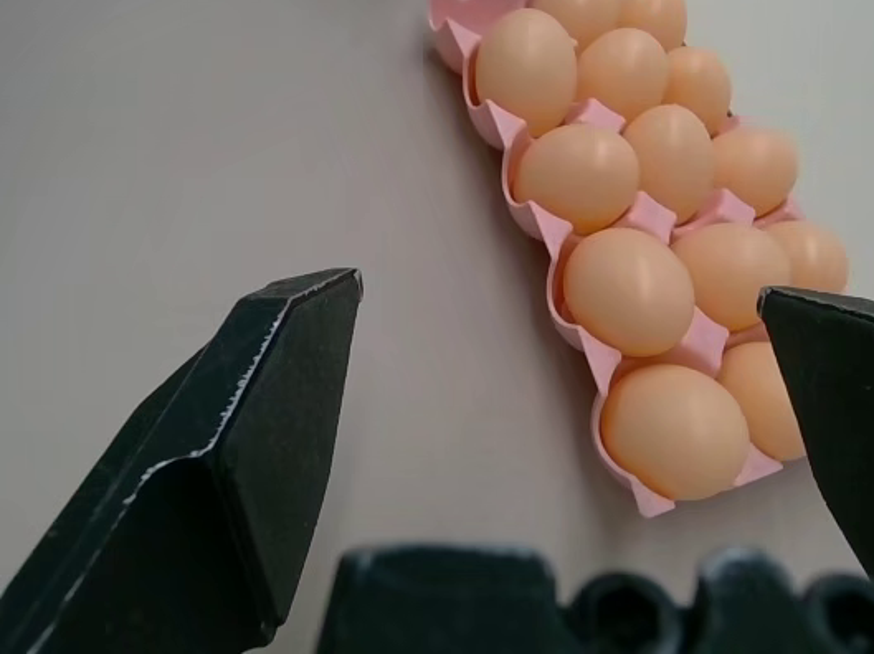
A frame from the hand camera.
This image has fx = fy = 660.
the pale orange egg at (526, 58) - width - 0.04m
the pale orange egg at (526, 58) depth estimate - 0.24m
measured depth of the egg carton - 0.21m
